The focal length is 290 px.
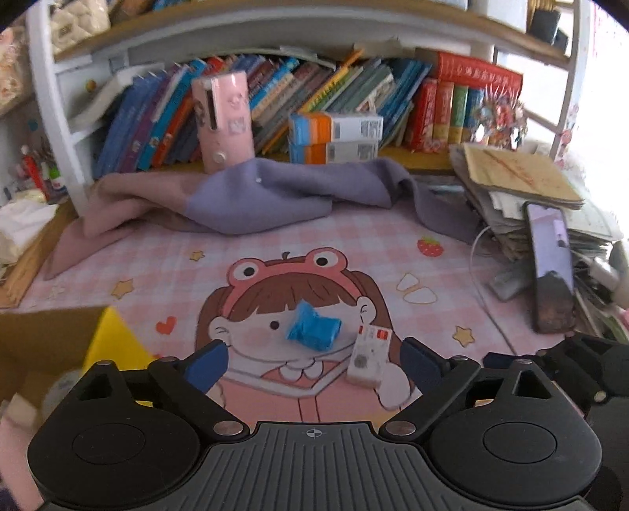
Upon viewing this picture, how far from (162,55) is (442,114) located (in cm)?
61.5

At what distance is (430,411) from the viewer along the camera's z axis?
6.6 cm

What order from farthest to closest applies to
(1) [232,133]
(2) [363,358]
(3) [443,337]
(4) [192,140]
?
(4) [192,140], (1) [232,133], (3) [443,337], (2) [363,358]

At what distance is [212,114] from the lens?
13.56 inches

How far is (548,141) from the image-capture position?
49.4 centimetres

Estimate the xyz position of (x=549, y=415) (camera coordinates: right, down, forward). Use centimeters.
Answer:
(5.9, 3.7, 5.0)

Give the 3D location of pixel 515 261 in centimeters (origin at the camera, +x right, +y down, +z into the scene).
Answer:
(26.9, -1.3, 33.2)

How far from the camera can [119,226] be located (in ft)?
1.23

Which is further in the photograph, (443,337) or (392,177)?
(392,177)

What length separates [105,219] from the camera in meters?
0.34

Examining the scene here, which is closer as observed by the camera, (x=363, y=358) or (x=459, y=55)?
(x=363, y=358)

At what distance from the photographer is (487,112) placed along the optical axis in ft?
1.28

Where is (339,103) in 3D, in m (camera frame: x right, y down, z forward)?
(0.039, -0.278, 0.431)

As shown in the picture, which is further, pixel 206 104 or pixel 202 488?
pixel 206 104

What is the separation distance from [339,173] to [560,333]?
1.188ft

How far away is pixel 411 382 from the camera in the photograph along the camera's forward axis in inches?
9.25

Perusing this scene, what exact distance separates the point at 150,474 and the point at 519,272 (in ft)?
1.27

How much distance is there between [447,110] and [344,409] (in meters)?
0.57

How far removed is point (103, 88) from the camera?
0.31 m

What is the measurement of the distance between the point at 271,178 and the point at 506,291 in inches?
12.92

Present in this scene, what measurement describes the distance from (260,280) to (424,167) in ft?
1.11

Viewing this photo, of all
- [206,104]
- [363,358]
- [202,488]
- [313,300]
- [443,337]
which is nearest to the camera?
[202,488]

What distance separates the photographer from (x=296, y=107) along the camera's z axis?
0.43 m
